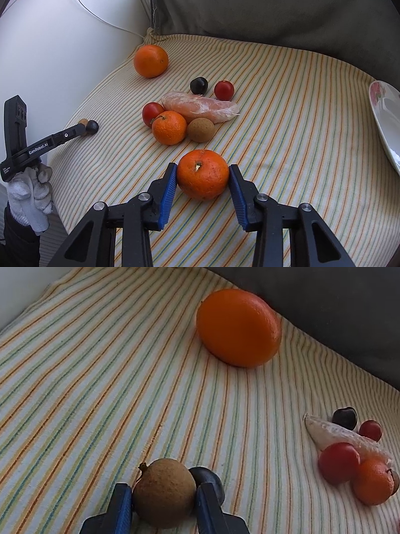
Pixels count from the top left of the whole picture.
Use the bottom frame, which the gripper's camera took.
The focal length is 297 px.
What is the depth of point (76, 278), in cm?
24.0
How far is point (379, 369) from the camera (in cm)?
35.7
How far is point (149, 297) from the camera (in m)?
0.272
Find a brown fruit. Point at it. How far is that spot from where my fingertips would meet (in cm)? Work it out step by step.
Where the fingertips would meet: at (164, 493), depth ≈ 13.1 cm
Brown fruit: at (164, 493), depth ≈ 11.0 cm
Ahead = object depth − fingertip depth = 11.0 − 13.1 = -2.1 cm
Right of the fingertips ≈ 0.0 cm
Down from the fingertips ≈ -0.5 cm
Distance = √(ahead² + right² + down²) = √((-2.1)² + 0.0² + (-0.5)²) = 2.2 cm
